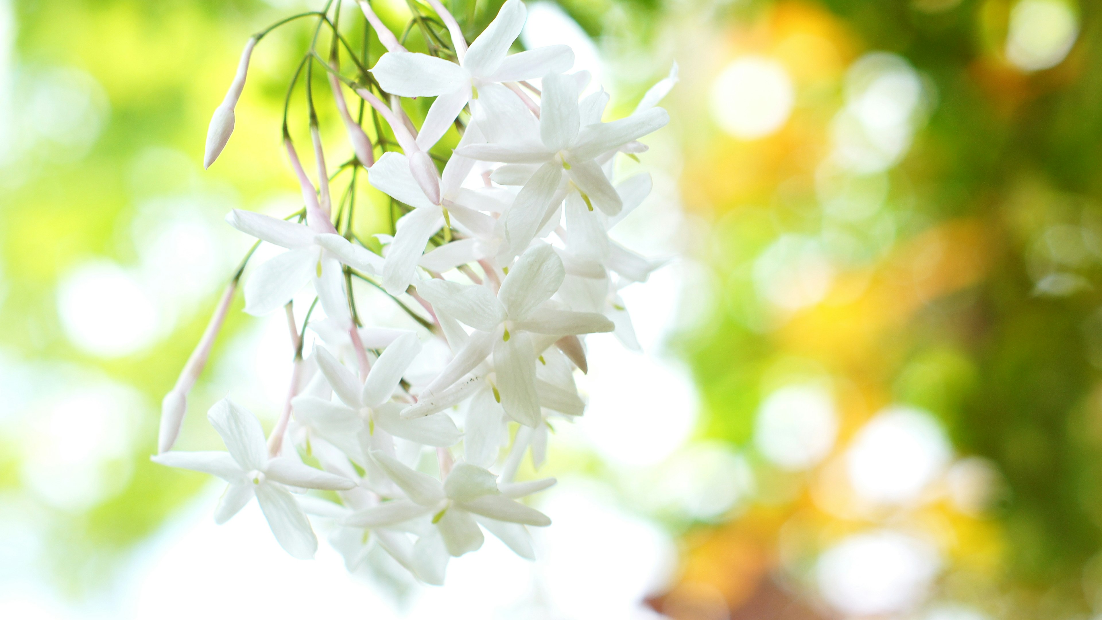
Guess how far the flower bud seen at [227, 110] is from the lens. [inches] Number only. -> 4.0
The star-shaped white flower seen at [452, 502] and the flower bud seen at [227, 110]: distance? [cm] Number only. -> 5.3
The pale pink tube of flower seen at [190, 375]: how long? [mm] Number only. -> 24
